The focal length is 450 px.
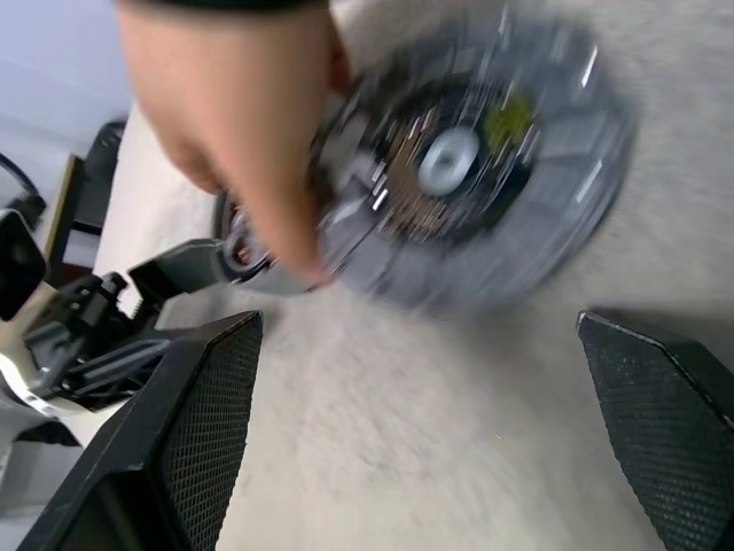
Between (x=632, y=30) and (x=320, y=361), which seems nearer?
(x=632, y=30)

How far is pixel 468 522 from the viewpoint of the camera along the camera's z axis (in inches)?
4.30

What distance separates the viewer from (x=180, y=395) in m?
0.064

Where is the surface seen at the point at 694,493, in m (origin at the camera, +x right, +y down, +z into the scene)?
(0.048, 0.031, 0.065)

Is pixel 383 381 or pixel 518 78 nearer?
pixel 518 78

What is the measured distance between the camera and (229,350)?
0.083 meters

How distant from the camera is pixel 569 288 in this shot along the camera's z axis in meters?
0.102

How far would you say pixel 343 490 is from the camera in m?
0.143

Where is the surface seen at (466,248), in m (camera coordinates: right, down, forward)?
(0.027, -0.007, 0.113)

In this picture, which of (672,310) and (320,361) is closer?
(672,310)

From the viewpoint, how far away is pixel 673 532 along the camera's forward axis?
0.225 ft

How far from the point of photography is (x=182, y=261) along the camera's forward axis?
22.2 centimetres

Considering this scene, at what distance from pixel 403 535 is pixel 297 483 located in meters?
0.051

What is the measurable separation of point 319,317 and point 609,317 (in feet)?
0.341

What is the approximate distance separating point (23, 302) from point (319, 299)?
0.489 feet

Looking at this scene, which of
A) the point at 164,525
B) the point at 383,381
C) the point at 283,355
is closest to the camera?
the point at 164,525

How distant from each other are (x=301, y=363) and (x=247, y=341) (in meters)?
0.082

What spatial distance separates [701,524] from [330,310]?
0.387ft

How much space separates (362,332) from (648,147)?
93 millimetres

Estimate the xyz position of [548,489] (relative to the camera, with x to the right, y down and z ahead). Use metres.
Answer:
(0.041, 0.046, 0.098)

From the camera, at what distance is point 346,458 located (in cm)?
14.5

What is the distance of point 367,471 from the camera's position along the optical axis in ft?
0.451

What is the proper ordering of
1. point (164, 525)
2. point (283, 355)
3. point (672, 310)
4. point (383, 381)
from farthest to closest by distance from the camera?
point (283, 355) → point (383, 381) → point (672, 310) → point (164, 525)
